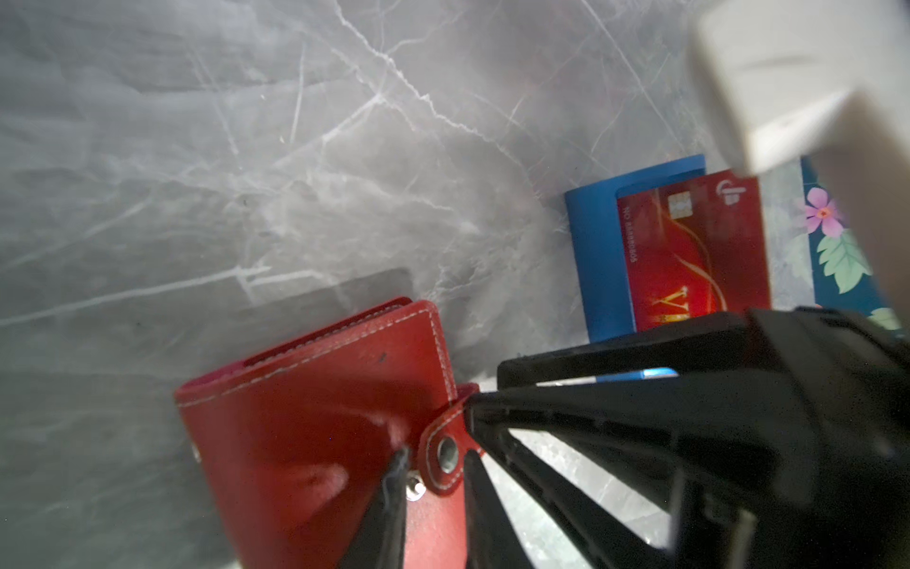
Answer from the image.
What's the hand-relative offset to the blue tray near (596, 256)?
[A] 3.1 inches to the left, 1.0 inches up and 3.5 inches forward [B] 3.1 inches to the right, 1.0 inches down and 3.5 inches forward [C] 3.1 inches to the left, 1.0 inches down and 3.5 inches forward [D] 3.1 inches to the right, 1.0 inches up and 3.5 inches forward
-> D
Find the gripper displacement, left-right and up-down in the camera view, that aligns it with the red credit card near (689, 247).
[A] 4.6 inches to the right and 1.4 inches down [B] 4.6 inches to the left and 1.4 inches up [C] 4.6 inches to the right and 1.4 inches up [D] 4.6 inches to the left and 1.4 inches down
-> C
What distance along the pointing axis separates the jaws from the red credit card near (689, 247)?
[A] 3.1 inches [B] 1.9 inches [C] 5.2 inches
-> A
